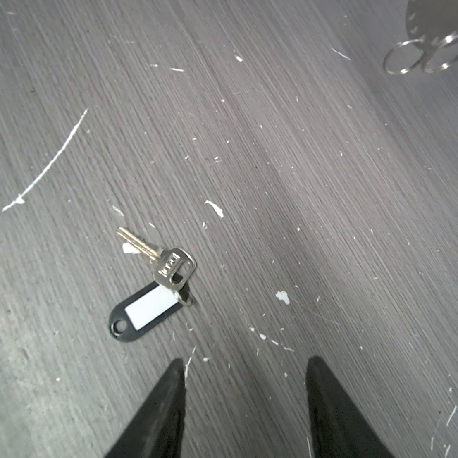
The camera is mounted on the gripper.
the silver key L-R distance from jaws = 52 millimetres left
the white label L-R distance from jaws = 58 millimetres left
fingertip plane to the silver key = 82 millimetres
